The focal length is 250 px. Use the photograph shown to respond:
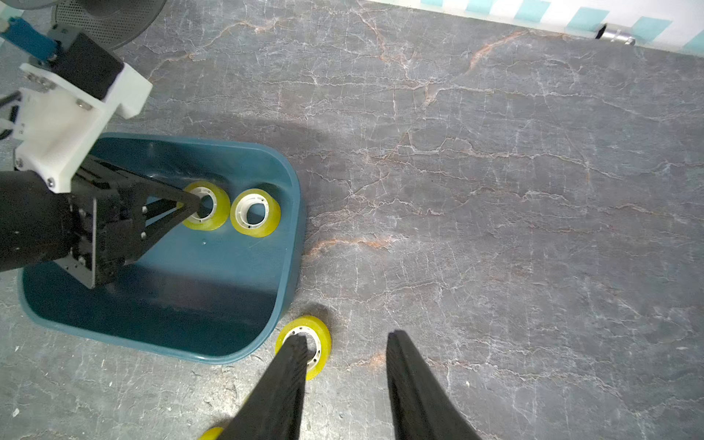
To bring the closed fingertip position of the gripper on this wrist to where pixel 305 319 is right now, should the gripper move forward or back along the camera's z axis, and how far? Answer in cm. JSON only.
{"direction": "forward", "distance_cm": 13.1}

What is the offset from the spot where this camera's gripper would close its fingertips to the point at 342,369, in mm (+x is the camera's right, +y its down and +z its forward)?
(-5, 84, 134)

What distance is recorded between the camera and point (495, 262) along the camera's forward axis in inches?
9.23

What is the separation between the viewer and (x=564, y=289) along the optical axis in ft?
0.732

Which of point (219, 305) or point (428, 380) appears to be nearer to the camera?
point (428, 380)

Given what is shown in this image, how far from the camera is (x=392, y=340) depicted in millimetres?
88

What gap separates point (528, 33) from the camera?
0.283 meters

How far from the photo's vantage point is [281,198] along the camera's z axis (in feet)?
0.883

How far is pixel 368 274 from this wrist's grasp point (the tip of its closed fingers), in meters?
0.152

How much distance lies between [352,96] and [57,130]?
0.246m

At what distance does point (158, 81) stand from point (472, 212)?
16.66 inches

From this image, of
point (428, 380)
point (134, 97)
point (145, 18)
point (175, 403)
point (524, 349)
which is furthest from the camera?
point (145, 18)

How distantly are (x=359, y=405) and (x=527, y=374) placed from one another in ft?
0.487

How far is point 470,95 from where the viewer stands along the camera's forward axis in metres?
0.274

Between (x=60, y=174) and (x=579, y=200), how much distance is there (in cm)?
40.6

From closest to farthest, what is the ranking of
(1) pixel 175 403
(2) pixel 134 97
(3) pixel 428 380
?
(3) pixel 428 380 < (2) pixel 134 97 < (1) pixel 175 403

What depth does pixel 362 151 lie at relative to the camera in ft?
0.902

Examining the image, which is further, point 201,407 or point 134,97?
point 201,407

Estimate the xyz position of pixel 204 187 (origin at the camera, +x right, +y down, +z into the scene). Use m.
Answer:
(-0.151, -0.027, 0.263)

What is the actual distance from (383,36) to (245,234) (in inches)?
10.76

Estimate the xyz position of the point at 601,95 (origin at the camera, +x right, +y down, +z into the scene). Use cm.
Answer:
(26.7, -11.6, 25.8)

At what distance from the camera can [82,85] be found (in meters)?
0.153

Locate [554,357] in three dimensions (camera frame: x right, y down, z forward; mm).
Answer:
(179, 116, 213)

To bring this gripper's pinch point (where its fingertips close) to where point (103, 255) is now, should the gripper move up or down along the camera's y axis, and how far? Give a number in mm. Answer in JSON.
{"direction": "up", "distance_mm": 25}

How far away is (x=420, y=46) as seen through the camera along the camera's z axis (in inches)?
11.65

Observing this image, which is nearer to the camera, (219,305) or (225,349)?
(225,349)

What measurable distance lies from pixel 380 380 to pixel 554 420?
14.4cm
